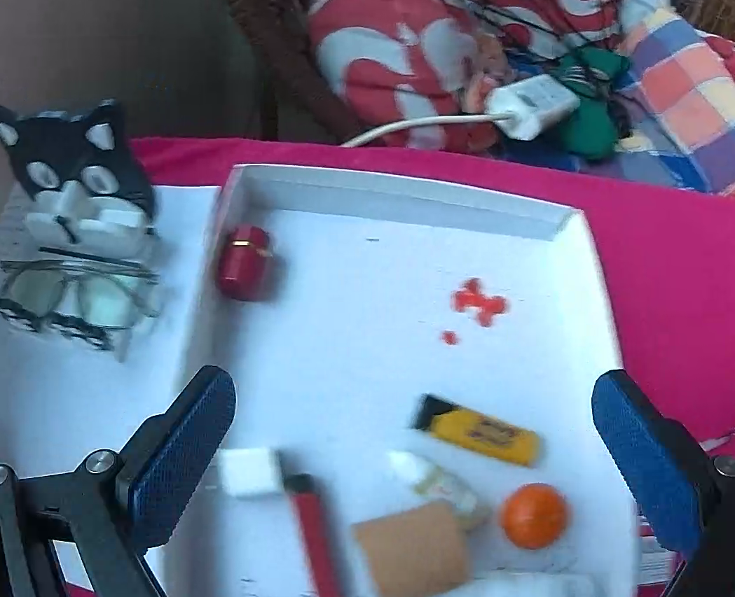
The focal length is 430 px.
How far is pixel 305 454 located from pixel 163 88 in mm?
571

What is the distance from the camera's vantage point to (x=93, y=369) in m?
0.239

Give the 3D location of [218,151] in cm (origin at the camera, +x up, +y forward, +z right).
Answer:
(11.8, 32.7, -12.5)

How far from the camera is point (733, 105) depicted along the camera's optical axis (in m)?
0.388

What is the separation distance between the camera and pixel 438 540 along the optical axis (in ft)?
0.592

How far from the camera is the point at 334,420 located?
0.814 ft

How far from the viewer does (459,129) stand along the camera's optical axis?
1.168 feet

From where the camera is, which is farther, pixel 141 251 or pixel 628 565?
pixel 141 251

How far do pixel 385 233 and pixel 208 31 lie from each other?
0.652 m

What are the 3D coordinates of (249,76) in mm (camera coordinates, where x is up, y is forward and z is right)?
(549, 962, -311)

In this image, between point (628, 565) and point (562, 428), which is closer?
point (628, 565)

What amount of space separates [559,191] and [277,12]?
1.018 ft

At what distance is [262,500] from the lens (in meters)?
0.222

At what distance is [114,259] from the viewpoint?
0.259 metres

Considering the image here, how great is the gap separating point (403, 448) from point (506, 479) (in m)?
0.067

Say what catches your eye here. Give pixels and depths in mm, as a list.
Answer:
- yellow lighter (478, 430): 241 mm
- cat-shaped stand (76, 177): 224 mm
- cardboard roll (415, 555): 176 mm
- power strip (531, 103): 357 mm
- red cylinder (244, 262): 260 mm
- small dropper bottle (436, 485): 221 mm

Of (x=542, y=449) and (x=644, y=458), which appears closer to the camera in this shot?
(x=644, y=458)

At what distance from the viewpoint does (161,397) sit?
0.787 ft
